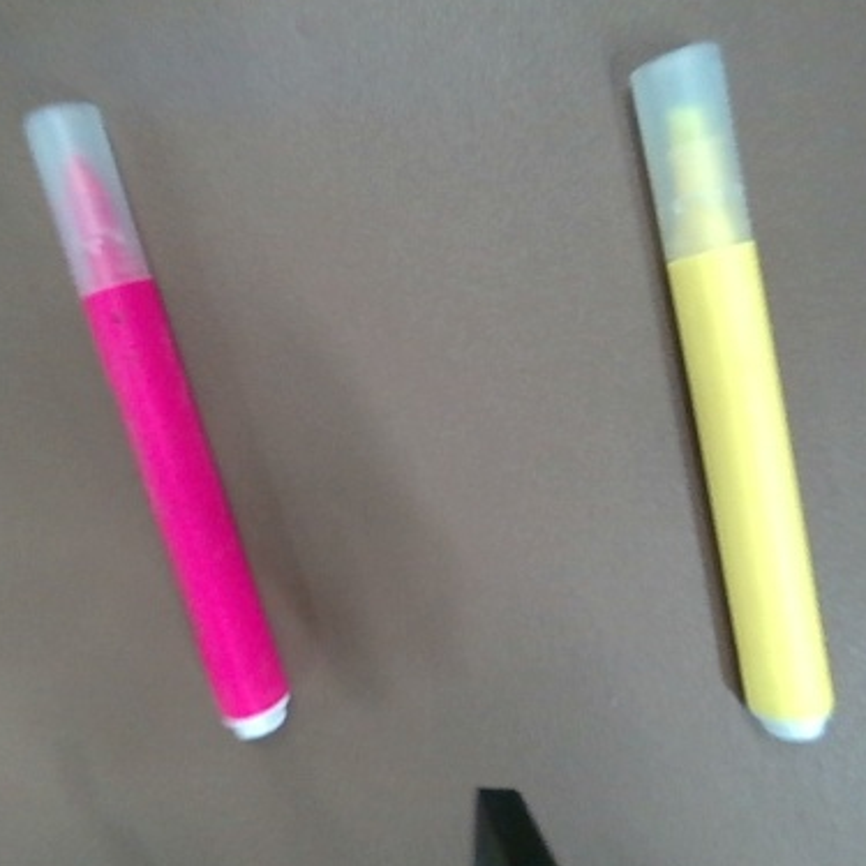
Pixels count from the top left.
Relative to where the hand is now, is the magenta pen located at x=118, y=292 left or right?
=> left
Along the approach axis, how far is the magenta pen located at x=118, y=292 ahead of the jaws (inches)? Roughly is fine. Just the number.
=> 1
